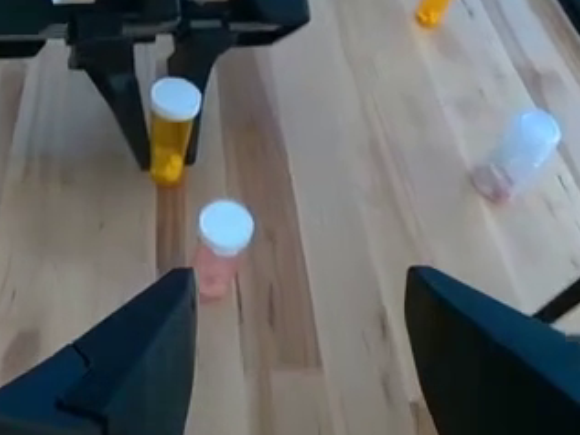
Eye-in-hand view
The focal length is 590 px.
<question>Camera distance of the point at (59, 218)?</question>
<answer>329 mm, roughly.</answer>
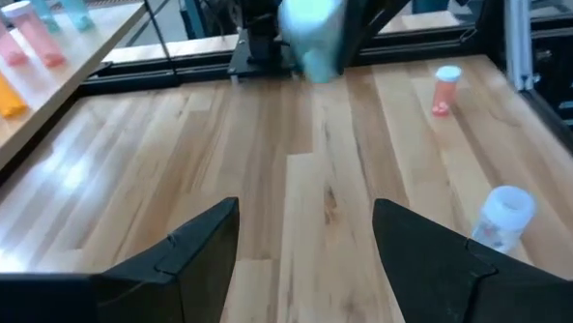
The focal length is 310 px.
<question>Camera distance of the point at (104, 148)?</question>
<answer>479 mm, roughly.</answer>
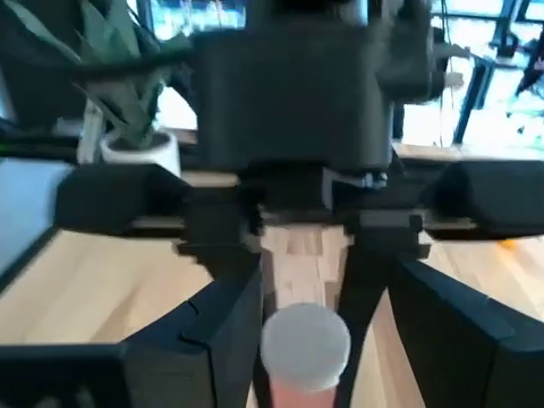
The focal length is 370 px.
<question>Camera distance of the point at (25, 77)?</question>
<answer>2484 mm, roughly.</answer>
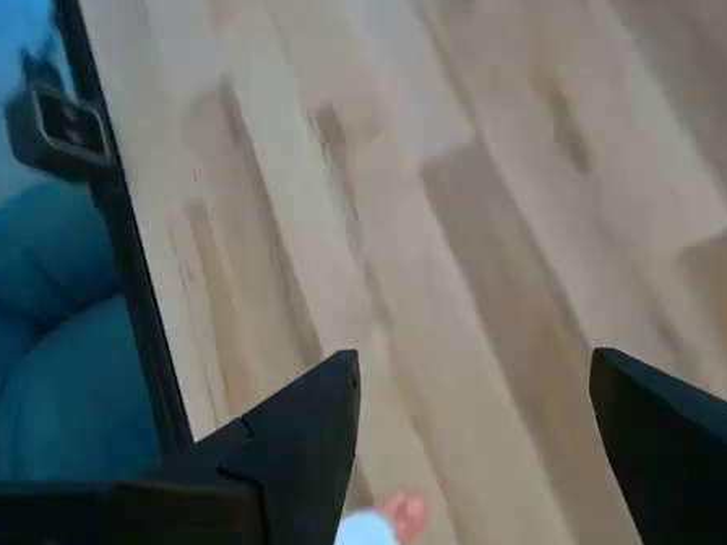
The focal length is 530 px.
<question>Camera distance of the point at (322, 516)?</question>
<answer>81 mm, roughly.</answer>
